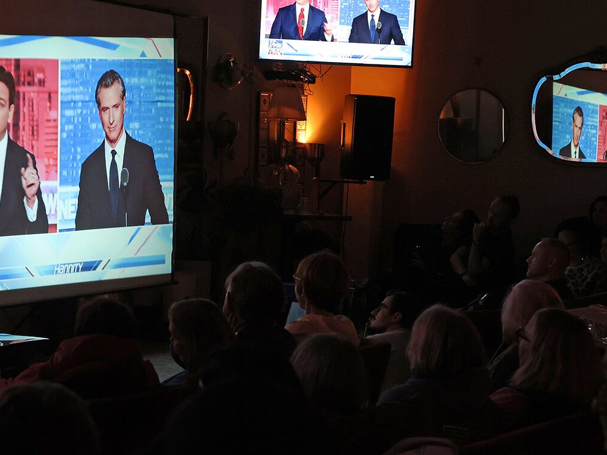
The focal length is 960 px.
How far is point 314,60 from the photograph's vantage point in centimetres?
827

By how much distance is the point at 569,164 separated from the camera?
8.62 metres

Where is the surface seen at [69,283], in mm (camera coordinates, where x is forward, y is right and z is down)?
(6157, -1497, 357)

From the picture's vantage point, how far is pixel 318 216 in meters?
8.12

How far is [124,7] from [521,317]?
3906 mm

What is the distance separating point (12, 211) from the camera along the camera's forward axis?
5695mm

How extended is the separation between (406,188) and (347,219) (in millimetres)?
1114

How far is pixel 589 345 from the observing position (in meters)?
2.81

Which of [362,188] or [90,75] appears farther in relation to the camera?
[362,188]

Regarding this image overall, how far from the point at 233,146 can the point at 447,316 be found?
5.68 metres

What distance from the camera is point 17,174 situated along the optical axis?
224 inches

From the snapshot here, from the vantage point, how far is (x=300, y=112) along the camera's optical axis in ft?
27.7

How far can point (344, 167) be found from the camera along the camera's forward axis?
8.84 m

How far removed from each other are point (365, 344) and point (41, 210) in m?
2.82

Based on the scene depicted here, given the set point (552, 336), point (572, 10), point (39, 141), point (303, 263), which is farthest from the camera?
point (572, 10)

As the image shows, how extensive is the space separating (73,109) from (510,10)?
4.54 m

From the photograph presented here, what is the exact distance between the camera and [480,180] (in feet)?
29.5

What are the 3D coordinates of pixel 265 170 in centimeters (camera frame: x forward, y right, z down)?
(866, -34, -51)

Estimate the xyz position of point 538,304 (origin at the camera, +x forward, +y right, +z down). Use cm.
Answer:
(359, 88, 29)

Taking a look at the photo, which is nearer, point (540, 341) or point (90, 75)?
point (540, 341)

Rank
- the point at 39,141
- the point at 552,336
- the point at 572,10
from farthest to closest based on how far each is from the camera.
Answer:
the point at 572,10, the point at 39,141, the point at 552,336

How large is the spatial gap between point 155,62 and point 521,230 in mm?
3869
